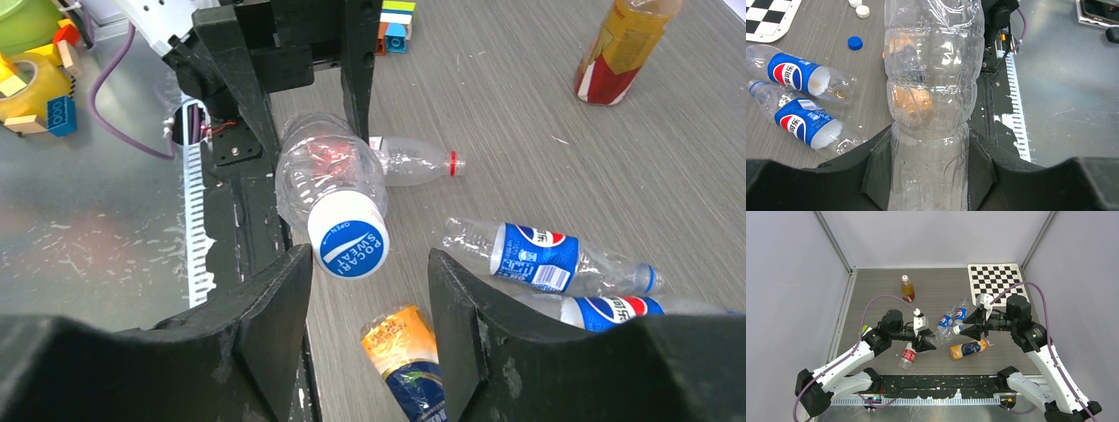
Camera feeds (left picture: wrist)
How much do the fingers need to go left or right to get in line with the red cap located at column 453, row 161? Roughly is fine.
10 centimetres right

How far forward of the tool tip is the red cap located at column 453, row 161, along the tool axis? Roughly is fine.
roughly 26 centimetres

